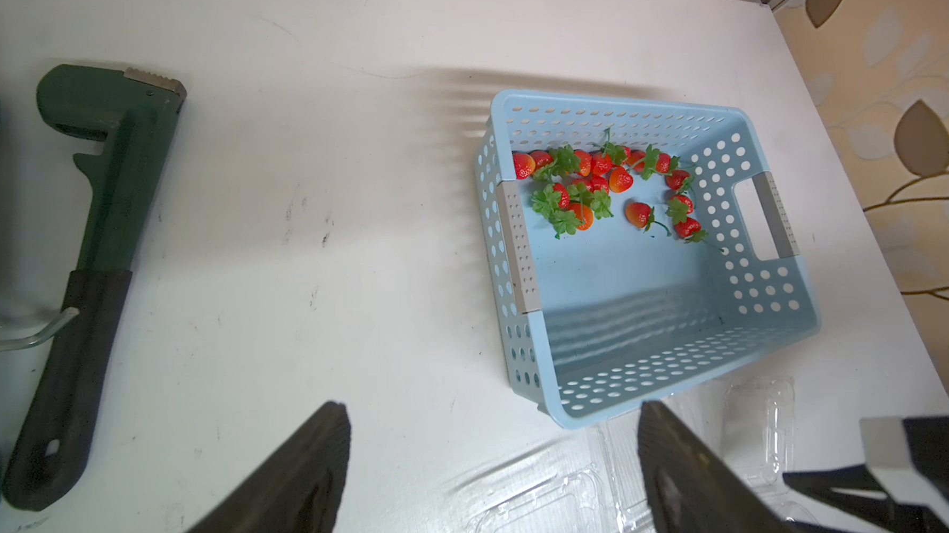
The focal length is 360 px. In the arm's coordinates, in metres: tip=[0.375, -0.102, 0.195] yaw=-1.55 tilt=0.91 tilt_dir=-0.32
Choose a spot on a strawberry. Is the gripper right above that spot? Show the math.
Strawberry: pixel (621, 180)
Where the gripper would land: (392, 385)
Offset right in the picture ≈ 0.211 m
Offset up in the picture ≈ 0.178 m
Picture right, in the arm's axes = (cos(yaw), sin(yaw)) = (cos(-1.55), sin(-1.55)) = (0.021, -1.000)
Picture up, in the arm's axes = (-sin(yaw), cos(yaw)) = (1.000, 0.021)
Move = offset right × picture right + offset up × picture up = 0.211 × (0.021, -1.000) + 0.178 × (1.000, 0.021) = (0.182, -0.207) m
Goal = tip + move = (0.375, -0.102) + (0.182, -0.207) = (0.557, -0.309) m
Length of the move = √(0.182² + (-0.207)²) = 0.276 m
Lined up (within 0.02 m)? 0.276 ≥ 0.02, so no
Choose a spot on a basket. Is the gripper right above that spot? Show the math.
Basket: pixel (632, 313)
Where the gripper would land: (392, 385)
Offset right in the picture ≈ 0.218 m
Offset up in the picture ≈ 0.054 m
Picture right, in the arm's axes = (cos(yaw), sin(yaw)) = (cos(-1.55), sin(-1.55)) = (0.021, -1.000)
Picture up, in the arm's axes = (-sin(yaw), cos(yaw)) = (1.000, 0.021)
Move = offset right × picture right + offset up × picture up = 0.218 × (0.021, -1.000) + 0.054 × (1.000, 0.021) = (0.059, -0.217) m
Goal = tip + move = (0.375, -0.102) + (0.059, -0.217) = (0.434, -0.319) m
Length of the move = √(0.059² + (-0.217)²) = 0.225 m
Lined up (within 0.02 m)? 0.225 ≥ 0.02, so no
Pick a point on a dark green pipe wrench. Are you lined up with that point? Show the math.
Dark green pipe wrench: pixel (121, 108)
Where the gripper would land: (392, 385)
Offset right in the picture ≈ -0.179 m
Offset up in the picture ≈ 0.150 m
Picture right, in the arm's axes = (cos(yaw), sin(yaw)) = (cos(-1.55), sin(-1.55)) = (0.021, -1.000)
Picture up, in the arm's axes = (-sin(yaw), cos(yaw)) = (1.000, 0.021)
Move = offset right × picture right + offset up × picture up = -0.179 × (0.021, -1.000) + 0.150 × (1.000, 0.021) = (0.146, 0.182) m
Goal = tip + move = (0.375, -0.102) + (0.146, 0.182) = (0.521, 0.080) m
Length of the move = √(0.146² + 0.182²) = 0.233 m
Lined up (within 0.02 m)? 0.233 ≥ 0.02, so no
